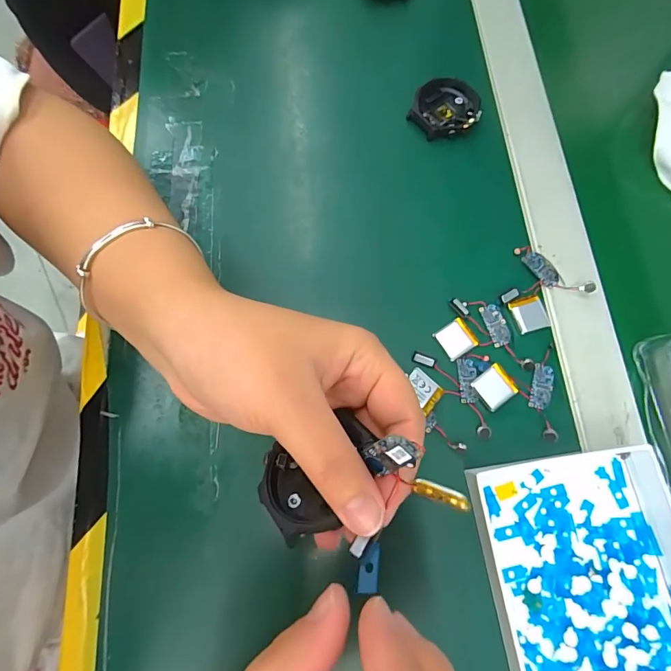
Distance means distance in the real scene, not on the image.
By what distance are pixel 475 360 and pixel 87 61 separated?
0.65 m

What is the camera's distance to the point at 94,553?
0.746 feet

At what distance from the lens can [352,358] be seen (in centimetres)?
16.7

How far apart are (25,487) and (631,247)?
0.47m

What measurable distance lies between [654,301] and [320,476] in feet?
1.10

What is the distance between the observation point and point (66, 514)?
0.833ft

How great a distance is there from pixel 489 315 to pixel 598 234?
172mm

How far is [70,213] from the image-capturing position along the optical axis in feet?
0.67

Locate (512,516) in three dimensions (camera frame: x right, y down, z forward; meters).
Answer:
(0.102, 0.104, 0.232)

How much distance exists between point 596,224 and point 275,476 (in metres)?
0.35

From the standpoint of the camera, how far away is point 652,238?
1.033ft

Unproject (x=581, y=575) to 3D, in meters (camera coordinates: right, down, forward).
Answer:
(0.134, 0.130, 0.220)

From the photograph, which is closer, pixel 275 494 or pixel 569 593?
pixel 275 494

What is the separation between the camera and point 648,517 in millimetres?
227

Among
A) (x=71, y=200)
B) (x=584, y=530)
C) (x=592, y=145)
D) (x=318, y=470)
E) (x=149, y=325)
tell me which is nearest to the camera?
(x=318, y=470)

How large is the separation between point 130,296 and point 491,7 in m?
0.61

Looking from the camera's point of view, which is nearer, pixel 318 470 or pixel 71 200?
pixel 318 470

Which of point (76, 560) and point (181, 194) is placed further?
point (181, 194)

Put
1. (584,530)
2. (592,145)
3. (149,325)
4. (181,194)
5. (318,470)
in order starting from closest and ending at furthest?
1. (318,470)
2. (149,325)
3. (584,530)
4. (181,194)
5. (592,145)

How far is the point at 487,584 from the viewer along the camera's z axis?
0.22 meters

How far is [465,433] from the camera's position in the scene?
246 millimetres

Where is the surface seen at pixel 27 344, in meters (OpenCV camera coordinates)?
(-0.179, 0.005, 0.235)

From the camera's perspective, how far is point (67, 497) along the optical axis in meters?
0.26
